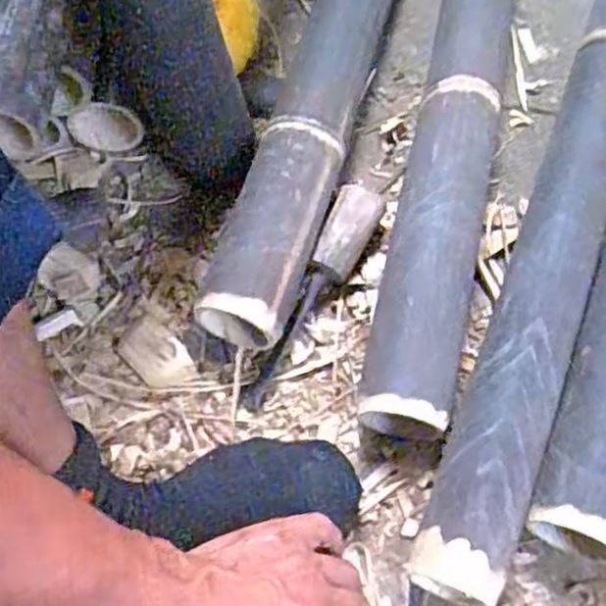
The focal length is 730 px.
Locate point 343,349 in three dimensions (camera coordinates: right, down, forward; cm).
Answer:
(3.3, 3.8, 59.7)

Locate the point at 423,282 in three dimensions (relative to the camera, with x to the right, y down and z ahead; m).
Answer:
(0.093, -0.016, 0.571)

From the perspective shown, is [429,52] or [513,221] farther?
[429,52]

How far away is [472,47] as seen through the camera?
72.2cm

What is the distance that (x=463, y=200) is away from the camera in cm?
58.9

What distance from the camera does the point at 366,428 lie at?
0.57 meters

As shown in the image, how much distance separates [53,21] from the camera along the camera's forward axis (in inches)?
19.58

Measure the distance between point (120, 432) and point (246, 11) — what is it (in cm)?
43.9

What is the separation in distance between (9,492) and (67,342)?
10.16 inches

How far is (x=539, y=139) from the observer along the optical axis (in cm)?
68.9

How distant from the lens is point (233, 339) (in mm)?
586

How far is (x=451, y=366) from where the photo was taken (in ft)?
1.83

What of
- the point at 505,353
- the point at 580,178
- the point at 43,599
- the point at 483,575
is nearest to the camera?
the point at 43,599

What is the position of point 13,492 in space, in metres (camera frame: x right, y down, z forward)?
(-0.137, 0.090, 0.337)

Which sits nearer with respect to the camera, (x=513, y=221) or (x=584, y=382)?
(x=584, y=382)

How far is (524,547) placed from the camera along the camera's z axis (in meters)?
0.55

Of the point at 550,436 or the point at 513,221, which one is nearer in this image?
the point at 550,436

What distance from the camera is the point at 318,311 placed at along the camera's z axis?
0.61 m

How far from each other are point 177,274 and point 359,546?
0.866 ft

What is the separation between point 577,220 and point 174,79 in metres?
0.36

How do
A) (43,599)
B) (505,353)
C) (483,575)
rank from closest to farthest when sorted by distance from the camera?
(43,599) → (483,575) → (505,353)

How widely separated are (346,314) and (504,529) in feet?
0.68

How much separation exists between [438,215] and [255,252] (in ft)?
0.49
